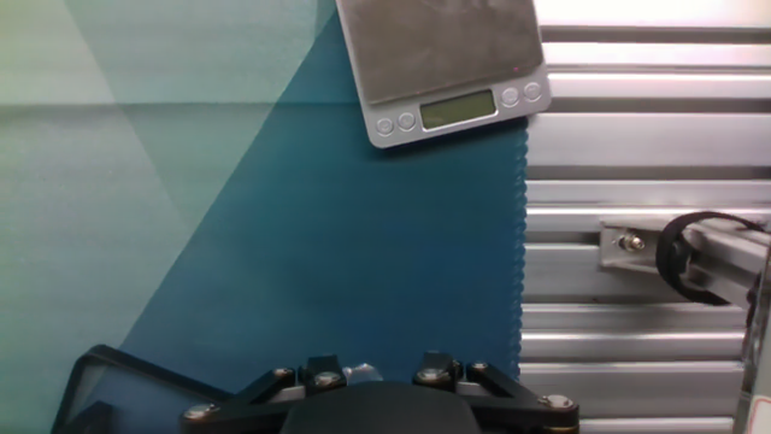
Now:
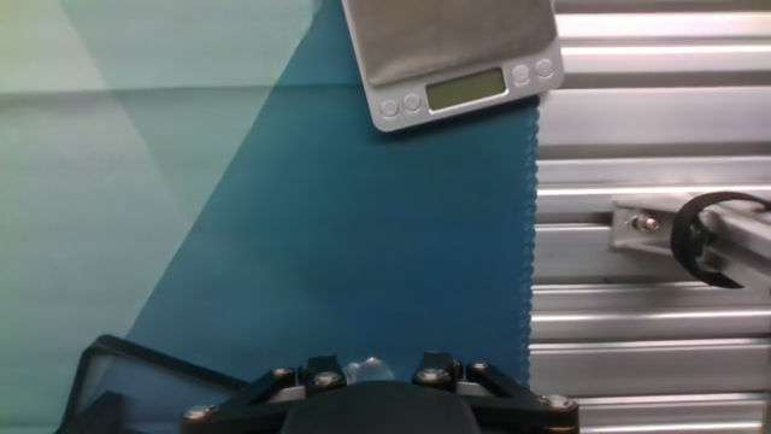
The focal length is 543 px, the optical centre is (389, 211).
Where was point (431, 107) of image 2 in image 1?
[425, 126]
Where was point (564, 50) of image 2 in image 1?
[551, 75]
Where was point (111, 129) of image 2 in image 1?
[117, 141]
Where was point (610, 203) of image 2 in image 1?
[597, 223]
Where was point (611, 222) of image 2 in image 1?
[598, 242]
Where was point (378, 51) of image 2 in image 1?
[375, 71]
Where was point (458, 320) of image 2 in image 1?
[449, 336]
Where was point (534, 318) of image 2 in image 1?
[524, 337]
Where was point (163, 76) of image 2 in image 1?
[170, 92]
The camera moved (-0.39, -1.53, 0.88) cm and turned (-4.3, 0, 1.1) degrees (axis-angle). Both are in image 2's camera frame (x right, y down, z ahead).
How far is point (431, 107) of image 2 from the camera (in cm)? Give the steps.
In image 1: (425, 126)
Lens distortion: small
Without the rotation = (425, 126) rotated by (4.3, 0, -1.1) degrees = (423, 83)
Disparity in y = 83 - 107 = -24 px
Pixels from centre = 83 - 211 = -128 px
Depth = (focal length * move down - pixels from centre * move ahead) / disparity = (543 * (-1.53) - (-128) * 0.88) / (-24) = (-830.79 - (-112.64)) / (-24) = -718.15 / (-24) = 29.9 cm
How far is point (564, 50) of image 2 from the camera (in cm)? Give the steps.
In image 1: (551, 75)
Lens distortion: small
Without the rotation = (551, 75) rotated by (4.3, 0, -1.1) degrees = (552, 28)
Disparity in y = 28 - 50 = -22 px
Pixels from centre = 28 - 211 = -183 px
Depth = (focal length * move down - pixels from centre * move ahead) / disparity = (543 * (-1.53) - (-183) * 0.88) / (-22) = (-830.79 - (-161.04)) / (-22) = -669.75 / (-22) = 30.4 cm
